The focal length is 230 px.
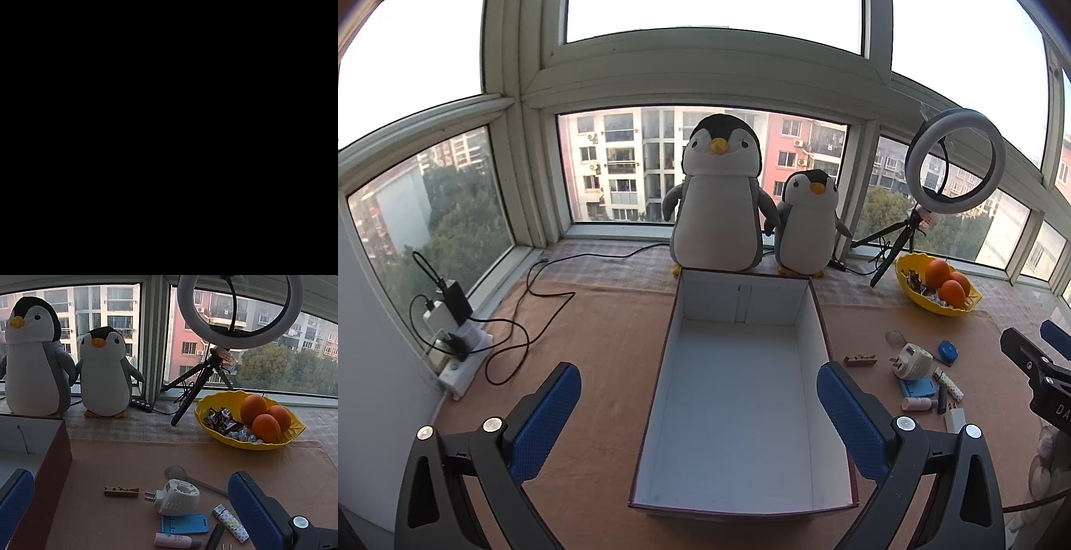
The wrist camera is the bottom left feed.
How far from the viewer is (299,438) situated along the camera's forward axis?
1.838 feet

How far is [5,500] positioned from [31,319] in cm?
46.6

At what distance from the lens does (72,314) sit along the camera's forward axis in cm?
51.3

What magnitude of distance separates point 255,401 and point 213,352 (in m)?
0.170

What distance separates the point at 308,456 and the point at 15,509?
60.9cm

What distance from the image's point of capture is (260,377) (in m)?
0.697

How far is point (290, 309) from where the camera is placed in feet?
1.256

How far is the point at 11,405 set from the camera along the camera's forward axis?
18.69 inches

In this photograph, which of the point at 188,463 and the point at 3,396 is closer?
the point at 188,463

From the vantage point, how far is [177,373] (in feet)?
2.101

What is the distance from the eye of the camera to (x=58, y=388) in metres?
0.491

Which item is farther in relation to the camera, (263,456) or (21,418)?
(263,456)

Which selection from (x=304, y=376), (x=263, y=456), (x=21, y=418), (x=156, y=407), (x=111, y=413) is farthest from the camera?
(x=304, y=376)

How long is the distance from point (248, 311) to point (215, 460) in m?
0.399

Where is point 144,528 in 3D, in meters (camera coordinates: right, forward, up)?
(-0.032, 0.328, -0.182)

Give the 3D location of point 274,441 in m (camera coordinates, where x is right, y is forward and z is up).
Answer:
(0.247, 0.492, -0.068)

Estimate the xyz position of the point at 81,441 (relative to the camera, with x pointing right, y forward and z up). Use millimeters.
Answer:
(-186, 467, -65)

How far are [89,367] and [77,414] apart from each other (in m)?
0.137

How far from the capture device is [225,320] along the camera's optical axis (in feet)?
1.877

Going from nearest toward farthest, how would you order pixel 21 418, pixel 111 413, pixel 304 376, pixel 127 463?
pixel 21 418
pixel 127 463
pixel 111 413
pixel 304 376

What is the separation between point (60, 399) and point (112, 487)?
26.2 cm

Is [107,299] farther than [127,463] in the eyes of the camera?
Yes

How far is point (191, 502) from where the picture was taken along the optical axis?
13.06 inches
